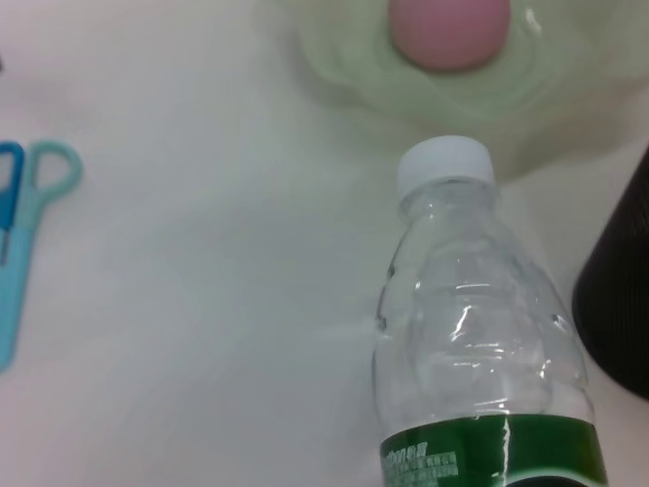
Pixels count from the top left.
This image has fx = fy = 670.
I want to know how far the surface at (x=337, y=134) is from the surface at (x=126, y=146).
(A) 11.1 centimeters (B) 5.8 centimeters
(A) 11.1 centimeters
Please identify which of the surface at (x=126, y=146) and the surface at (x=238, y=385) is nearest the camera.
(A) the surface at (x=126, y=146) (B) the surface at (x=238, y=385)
(B) the surface at (x=238, y=385)
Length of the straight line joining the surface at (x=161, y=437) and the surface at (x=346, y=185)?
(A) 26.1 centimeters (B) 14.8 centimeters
(B) 14.8 centimeters
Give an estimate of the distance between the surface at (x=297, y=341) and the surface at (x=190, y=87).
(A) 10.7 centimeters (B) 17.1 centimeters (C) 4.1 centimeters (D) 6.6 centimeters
(B) 17.1 centimeters
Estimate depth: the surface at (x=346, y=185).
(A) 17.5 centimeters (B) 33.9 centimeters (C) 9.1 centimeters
(B) 33.9 centimeters
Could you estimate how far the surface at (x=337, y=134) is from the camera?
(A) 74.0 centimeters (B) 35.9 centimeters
(B) 35.9 centimeters
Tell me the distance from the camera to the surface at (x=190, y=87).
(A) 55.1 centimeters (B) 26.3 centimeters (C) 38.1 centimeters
(C) 38.1 centimeters
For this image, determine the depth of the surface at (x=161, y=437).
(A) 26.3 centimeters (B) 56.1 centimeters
(A) 26.3 centimeters
